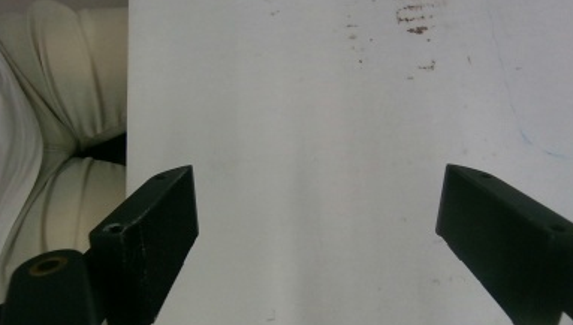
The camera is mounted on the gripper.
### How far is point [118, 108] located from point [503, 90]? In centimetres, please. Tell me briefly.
42.2 centimetres

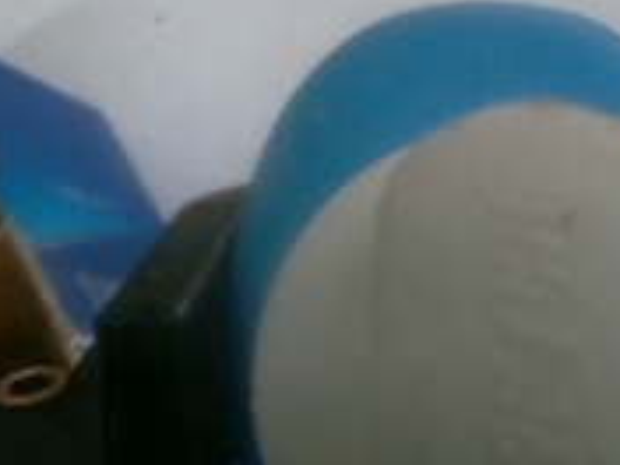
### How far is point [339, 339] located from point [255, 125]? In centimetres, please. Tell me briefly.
36.9 centimetres

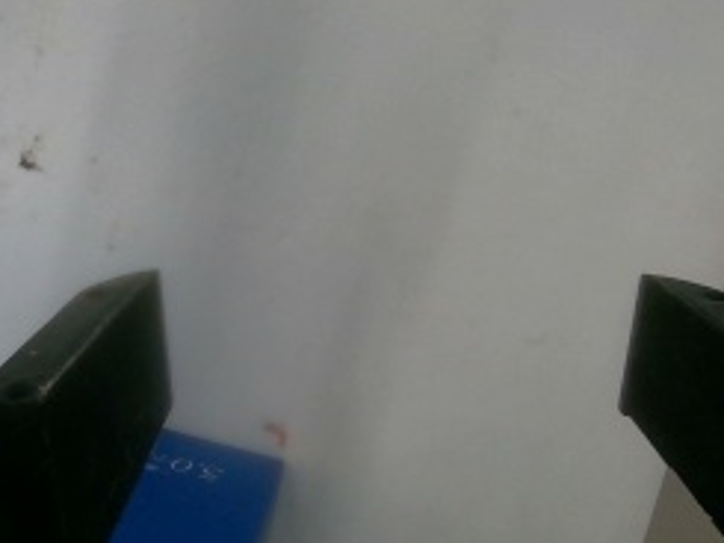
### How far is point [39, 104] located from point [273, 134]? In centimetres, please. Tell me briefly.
8.6 centimetres

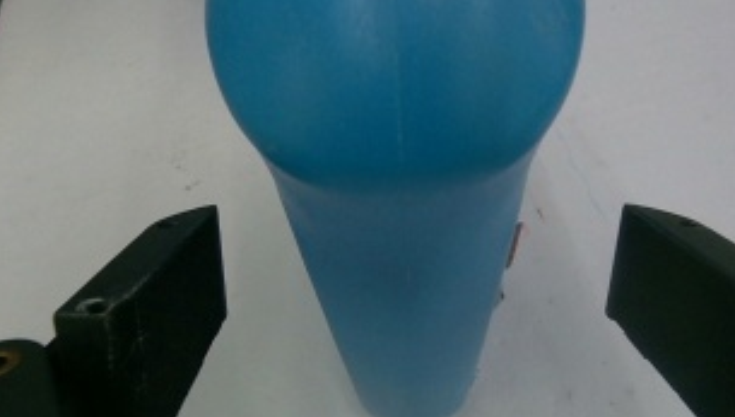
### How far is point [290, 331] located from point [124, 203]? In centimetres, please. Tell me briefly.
10.7 centimetres

